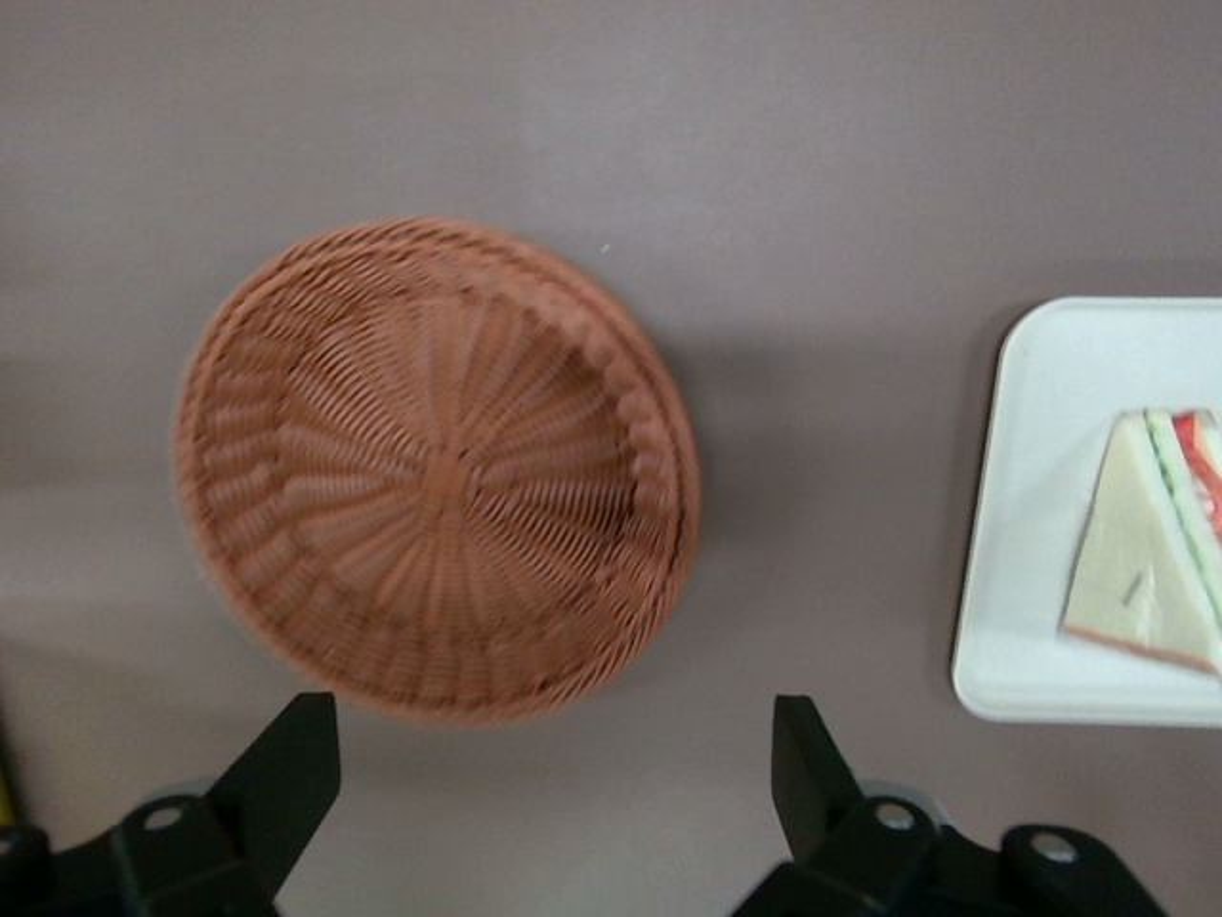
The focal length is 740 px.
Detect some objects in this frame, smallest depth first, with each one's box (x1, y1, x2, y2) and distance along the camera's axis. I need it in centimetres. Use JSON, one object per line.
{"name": "white plate", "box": [953, 298, 1222, 726], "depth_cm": 41.5}
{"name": "sandwich", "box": [1062, 409, 1222, 674], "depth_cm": 44.8}
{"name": "brown wicker basket", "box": [176, 218, 699, 724], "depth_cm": 45.0}

